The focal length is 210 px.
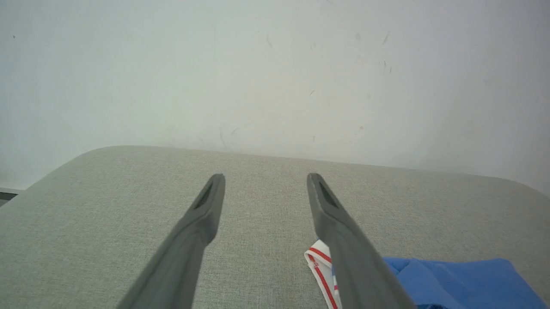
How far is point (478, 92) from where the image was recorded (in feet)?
1.75

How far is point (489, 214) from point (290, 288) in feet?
1.15

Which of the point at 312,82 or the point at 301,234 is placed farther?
the point at 312,82

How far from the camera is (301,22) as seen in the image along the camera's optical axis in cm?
47.4

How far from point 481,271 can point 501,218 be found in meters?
0.16

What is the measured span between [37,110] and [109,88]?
27.2 centimetres

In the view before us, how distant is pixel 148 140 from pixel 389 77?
698mm

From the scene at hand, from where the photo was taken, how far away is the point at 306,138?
0.62 metres

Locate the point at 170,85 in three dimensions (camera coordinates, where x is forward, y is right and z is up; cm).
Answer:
(55.8, -27.2, 16.7)

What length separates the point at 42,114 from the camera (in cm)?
61.1

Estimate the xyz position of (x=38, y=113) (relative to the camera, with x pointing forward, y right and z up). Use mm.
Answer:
(610, -714, 106)

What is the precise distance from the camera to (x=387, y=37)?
0.48 meters

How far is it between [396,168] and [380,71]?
0.25m

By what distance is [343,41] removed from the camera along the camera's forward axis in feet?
1.61

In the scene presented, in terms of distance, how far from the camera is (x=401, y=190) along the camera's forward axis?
373 millimetres

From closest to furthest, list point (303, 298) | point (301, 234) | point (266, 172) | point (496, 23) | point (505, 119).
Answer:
point (303, 298) < point (301, 234) < point (266, 172) < point (496, 23) < point (505, 119)

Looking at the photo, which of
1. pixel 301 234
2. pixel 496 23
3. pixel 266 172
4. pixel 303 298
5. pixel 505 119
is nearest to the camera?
pixel 303 298

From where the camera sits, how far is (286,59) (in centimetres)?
51.5

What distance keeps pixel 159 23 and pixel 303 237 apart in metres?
0.55

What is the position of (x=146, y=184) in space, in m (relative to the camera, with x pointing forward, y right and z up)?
(0.345, -0.207, -0.059)

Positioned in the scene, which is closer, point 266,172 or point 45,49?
point 266,172

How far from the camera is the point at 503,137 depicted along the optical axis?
59.4 cm
